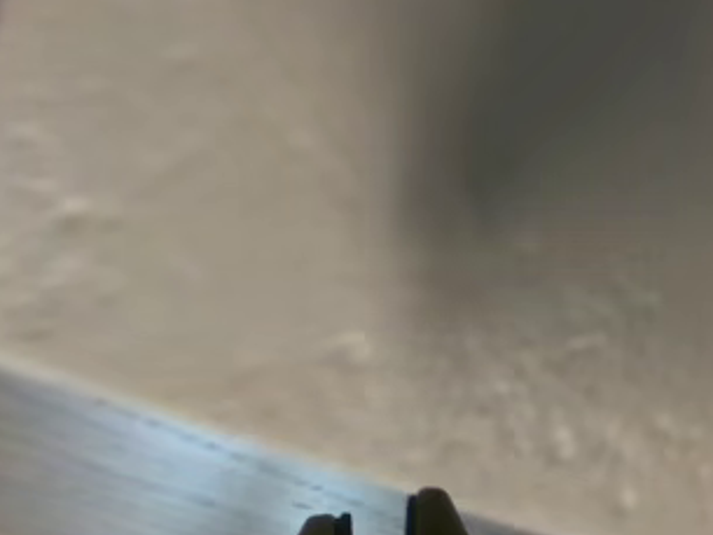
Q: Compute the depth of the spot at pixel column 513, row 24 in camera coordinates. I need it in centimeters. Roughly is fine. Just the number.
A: 23
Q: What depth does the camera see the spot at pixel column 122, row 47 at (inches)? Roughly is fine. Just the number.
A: 10
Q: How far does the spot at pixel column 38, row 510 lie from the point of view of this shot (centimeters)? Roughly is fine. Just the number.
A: 30
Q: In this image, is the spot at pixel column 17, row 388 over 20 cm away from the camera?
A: Yes
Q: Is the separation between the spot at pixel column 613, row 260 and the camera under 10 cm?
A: No
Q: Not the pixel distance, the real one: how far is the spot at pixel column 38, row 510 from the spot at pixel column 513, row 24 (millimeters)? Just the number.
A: 252
